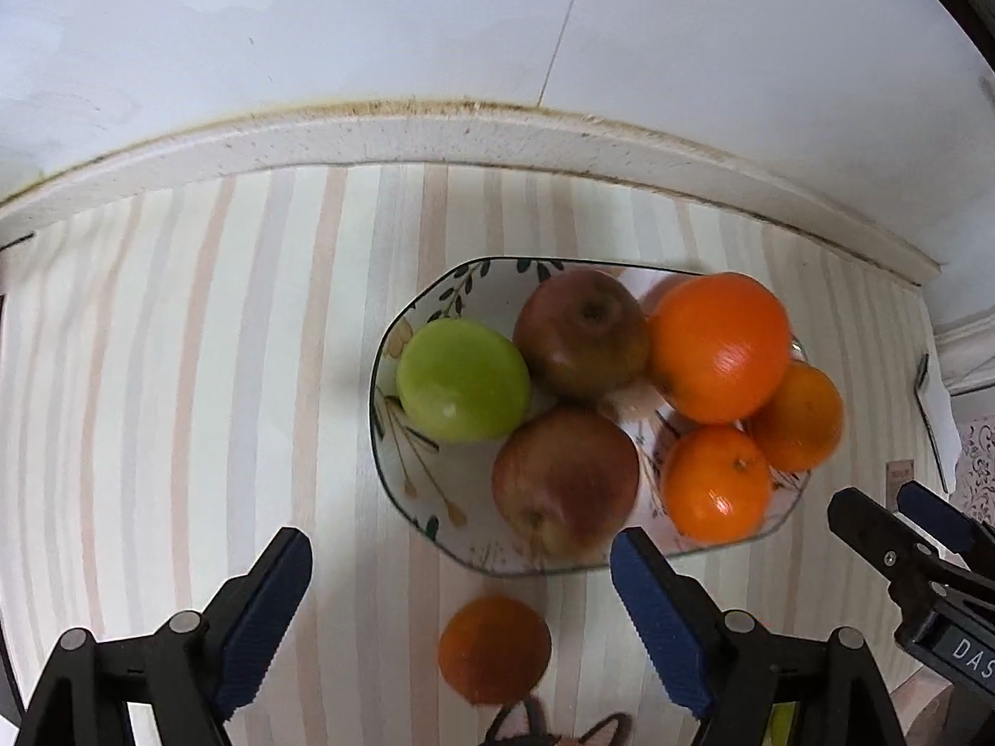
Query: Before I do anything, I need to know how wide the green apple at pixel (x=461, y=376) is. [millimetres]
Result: 55 mm
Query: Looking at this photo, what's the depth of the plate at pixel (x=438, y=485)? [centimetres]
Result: 20.9 cm
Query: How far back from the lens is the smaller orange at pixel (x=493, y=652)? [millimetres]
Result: 167 mm
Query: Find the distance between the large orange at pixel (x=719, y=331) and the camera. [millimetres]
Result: 169 mm
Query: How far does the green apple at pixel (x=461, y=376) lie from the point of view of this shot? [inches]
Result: 6.8 in
